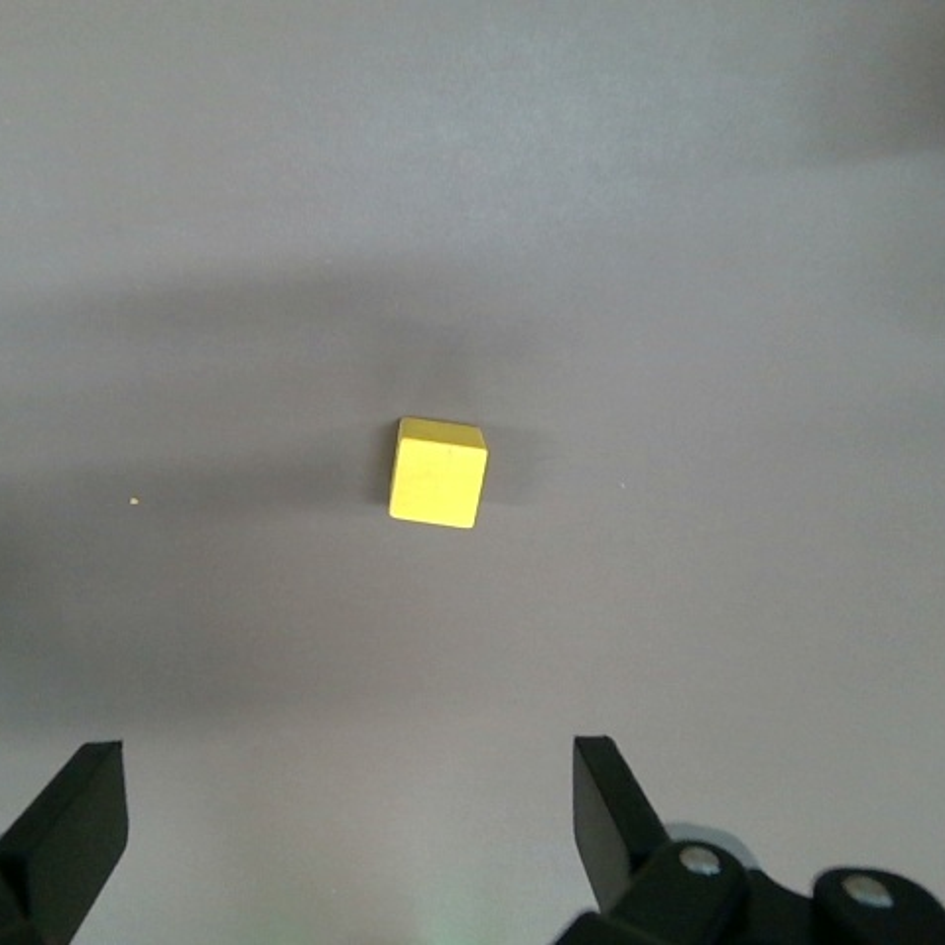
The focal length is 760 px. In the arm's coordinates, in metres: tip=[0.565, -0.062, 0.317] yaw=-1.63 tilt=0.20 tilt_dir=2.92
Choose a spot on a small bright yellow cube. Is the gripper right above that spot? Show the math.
Small bright yellow cube: at (436, 475)
Spot straight below the gripper: (393, 410)
Error right in the picture ≈ 0.026 m
Error up in the picture ≈ -0.026 m
Picture right, in the arm's axes = (cos(yaw), sin(yaw)) = (cos(-1.63), sin(-1.63)) = (-0.059, -0.998)
Picture up, in the arm's axes = (-sin(yaw), cos(yaw)) = (0.998, -0.059)
Move = error right × picture right + error up × picture up = 0.026 × (-0.059, -0.998) + (-0.026) × (0.998, -0.059) = (-0.027, -0.024) m
New position = tip + move = (0.565, -0.062) + (-0.027, -0.024) = (0.538, -0.086) m
Length of the move = √((-0.027)² + (-0.024)²) = 0.036 m
Lined up (within 0.02 m)? 0.036 ≥ 0.02, so no
